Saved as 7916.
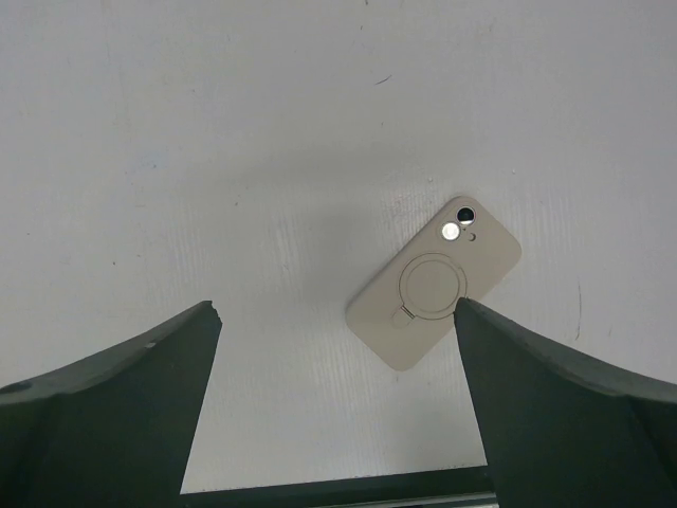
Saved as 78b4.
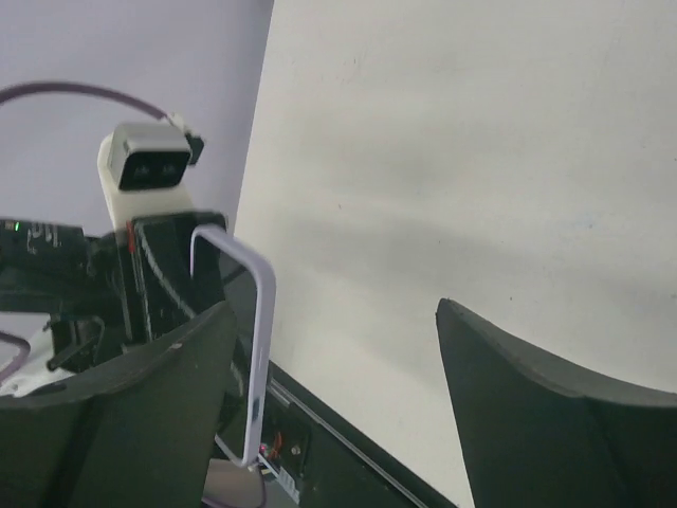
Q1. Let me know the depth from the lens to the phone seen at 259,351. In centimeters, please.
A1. Maybe 23.3 centimetres.

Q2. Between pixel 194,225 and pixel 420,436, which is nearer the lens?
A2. It looks like pixel 194,225 is nearer.

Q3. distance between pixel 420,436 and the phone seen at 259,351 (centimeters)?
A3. Roughly 29.6 centimetres.

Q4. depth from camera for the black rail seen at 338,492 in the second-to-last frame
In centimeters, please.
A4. 37.5 centimetres or so.

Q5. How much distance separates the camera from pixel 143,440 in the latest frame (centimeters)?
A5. It's 8.0 centimetres away.

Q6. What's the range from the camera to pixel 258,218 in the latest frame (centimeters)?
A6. Around 73.8 centimetres.

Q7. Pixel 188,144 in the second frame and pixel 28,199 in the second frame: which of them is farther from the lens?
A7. The more distant is pixel 28,199 in the second frame.

